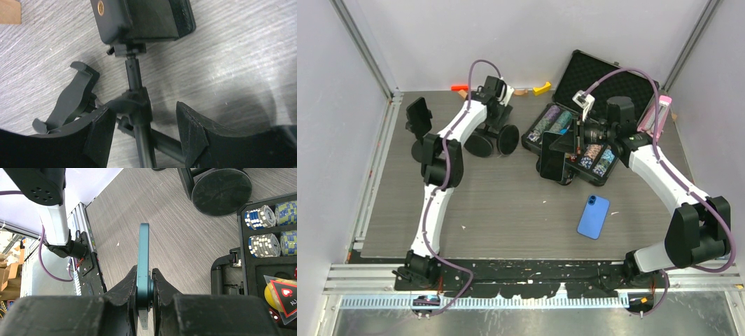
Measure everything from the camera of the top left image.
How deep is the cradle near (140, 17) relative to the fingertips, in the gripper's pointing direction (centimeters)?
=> 1.0 cm
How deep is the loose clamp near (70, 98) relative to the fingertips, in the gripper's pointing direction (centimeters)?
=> 0.8 cm
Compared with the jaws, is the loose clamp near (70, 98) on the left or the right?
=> left
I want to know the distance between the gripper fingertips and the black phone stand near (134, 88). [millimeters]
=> 27 mm
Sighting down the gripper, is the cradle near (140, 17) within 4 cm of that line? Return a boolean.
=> false
